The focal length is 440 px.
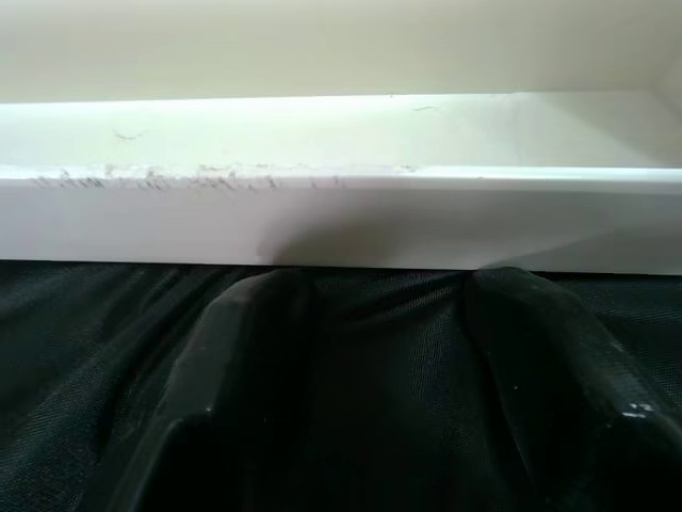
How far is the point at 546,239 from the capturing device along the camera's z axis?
8.2 centimetres

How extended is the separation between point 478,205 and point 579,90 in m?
0.096

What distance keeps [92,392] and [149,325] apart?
0.058ft

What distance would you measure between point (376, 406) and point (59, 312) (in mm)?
82

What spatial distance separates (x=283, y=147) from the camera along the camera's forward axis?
0.140 metres

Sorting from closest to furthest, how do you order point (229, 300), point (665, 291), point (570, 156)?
1. point (229, 300)
2. point (665, 291)
3. point (570, 156)

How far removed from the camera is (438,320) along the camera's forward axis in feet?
0.321

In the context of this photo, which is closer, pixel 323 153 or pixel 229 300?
pixel 229 300

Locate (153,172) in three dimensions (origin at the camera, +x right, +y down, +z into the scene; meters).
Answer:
(-0.029, -0.013, 0.066)

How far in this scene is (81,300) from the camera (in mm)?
109

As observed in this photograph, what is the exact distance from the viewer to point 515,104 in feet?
0.461

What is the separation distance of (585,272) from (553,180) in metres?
0.039

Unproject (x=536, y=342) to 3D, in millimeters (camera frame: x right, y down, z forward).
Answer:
(30, 14, 67)

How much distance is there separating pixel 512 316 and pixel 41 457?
92mm

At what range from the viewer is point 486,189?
68 mm

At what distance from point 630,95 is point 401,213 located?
10.7 cm

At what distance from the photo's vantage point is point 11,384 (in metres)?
0.096

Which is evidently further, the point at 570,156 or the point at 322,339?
the point at 570,156

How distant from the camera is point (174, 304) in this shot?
0.338ft

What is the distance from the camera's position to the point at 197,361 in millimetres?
60

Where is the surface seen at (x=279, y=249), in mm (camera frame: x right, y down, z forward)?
(-14, -1, 96)

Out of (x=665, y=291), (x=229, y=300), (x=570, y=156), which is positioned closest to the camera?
(x=229, y=300)

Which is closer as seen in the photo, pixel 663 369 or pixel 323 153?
pixel 663 369
